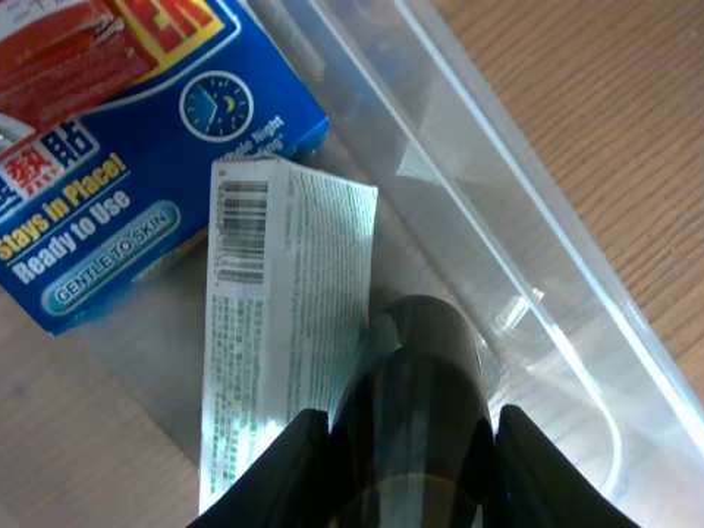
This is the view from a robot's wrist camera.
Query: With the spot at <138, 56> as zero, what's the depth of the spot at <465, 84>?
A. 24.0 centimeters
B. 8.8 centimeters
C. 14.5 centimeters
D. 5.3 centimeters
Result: D.
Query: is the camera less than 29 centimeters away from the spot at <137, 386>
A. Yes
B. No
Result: A.
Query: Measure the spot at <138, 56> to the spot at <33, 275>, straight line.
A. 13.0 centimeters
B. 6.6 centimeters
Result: B.
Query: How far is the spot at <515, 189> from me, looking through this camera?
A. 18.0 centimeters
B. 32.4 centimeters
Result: A.
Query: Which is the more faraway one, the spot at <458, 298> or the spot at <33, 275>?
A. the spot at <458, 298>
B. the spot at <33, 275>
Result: A.
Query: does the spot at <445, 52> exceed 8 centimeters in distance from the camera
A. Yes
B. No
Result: A.
